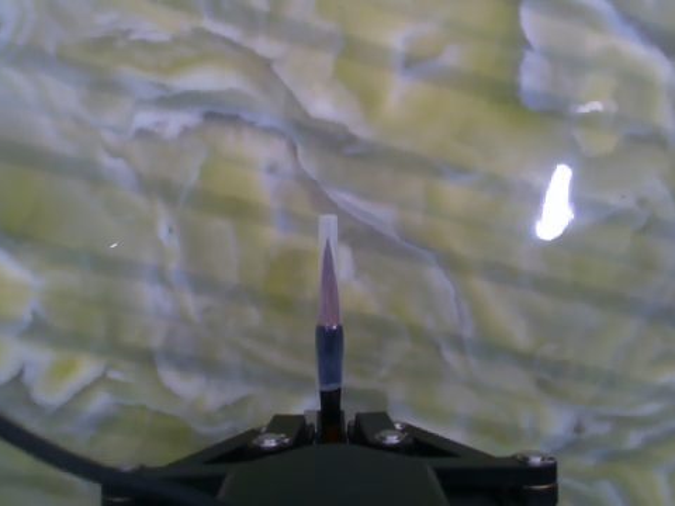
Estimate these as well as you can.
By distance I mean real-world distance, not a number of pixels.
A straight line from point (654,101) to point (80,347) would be 28.5 cm long.
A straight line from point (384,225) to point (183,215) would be 9.1 cm long.
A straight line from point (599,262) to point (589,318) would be 2.9 cm long.
